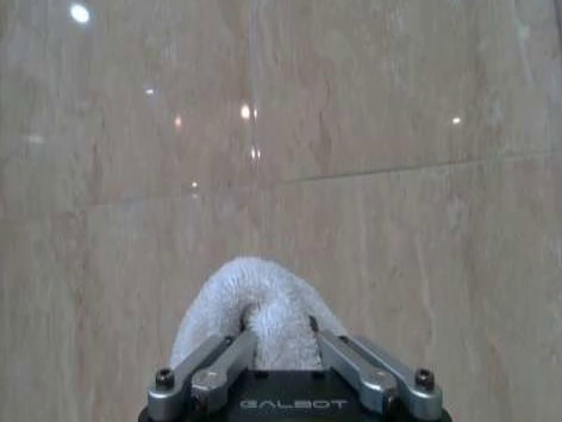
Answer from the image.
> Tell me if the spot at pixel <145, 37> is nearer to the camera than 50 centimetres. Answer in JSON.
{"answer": true}
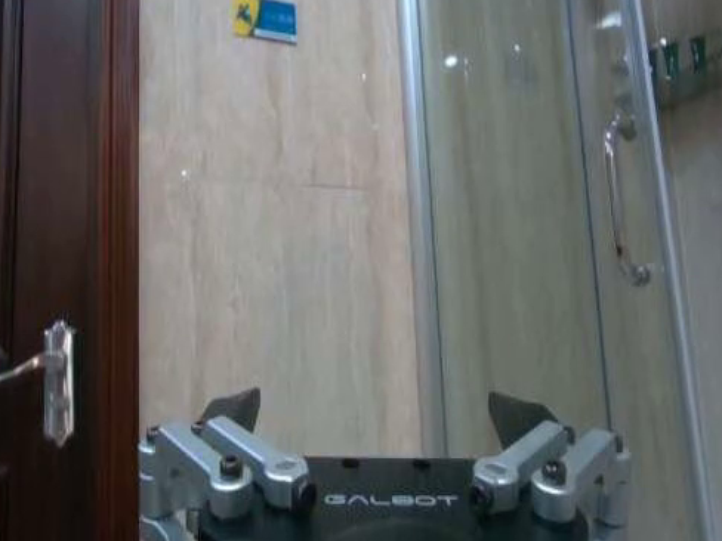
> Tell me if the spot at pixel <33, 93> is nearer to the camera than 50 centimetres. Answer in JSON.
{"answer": false}
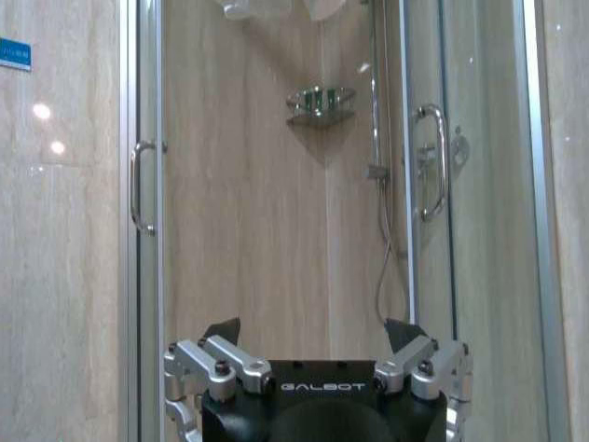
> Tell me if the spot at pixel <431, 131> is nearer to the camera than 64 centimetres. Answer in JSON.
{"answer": false}
